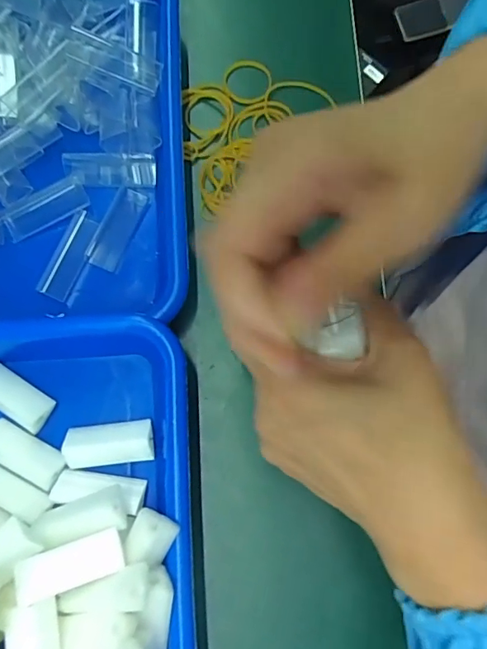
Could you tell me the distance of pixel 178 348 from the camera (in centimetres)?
25.0

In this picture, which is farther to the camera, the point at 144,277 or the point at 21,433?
the point at 144,277

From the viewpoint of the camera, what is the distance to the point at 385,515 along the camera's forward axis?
18.5 centimetres

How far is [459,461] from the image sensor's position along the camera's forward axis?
0.179 m

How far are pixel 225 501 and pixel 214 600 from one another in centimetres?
4.9

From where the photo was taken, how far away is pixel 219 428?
273 mm

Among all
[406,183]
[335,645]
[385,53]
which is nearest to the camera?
[406,183]

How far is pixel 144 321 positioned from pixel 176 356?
1.03 inches

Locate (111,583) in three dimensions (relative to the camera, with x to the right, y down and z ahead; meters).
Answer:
(-0.058, 0.115, 0.210)

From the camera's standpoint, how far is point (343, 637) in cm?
25.0

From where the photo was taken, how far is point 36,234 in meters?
0.294

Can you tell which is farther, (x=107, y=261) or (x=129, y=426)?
(x=107, y=261)

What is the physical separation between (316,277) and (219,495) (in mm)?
159

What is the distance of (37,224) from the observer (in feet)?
0.961

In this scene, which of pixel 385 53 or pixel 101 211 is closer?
pixel 101 211

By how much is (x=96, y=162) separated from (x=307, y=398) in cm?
20.4

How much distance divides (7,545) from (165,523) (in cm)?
7.0

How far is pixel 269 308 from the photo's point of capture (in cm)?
15.2

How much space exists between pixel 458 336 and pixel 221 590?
7.74 inches

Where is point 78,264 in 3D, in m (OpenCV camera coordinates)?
(-0.101, -0.036, 0.289)

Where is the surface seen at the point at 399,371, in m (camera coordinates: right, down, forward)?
(0.064, 0.019, 0.195)

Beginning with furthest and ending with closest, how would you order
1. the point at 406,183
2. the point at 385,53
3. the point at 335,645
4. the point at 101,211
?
the point at 385,53, the point at 101,211, the point at 335,645, the point at 406,183

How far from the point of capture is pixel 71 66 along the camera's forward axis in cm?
27.7
